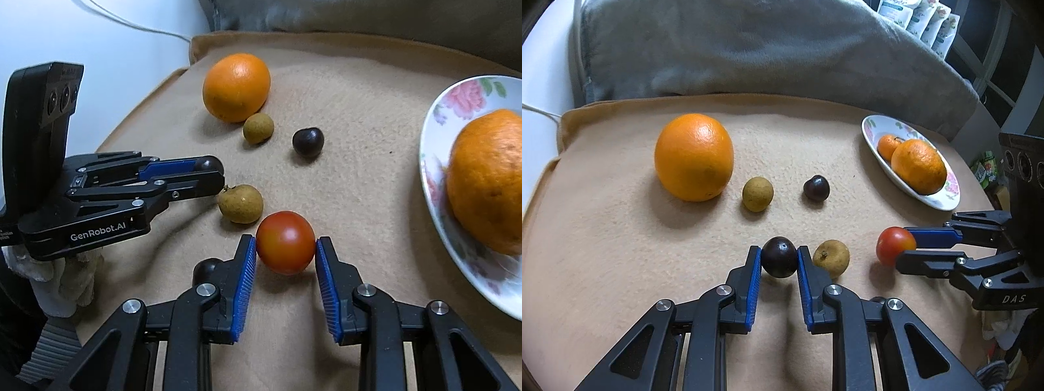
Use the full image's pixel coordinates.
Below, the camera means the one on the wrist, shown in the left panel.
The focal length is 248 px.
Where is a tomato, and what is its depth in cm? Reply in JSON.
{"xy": [286, 242], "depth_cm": 11.5}
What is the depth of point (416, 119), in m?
0.167
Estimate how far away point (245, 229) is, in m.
0.166
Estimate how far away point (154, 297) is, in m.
0.153
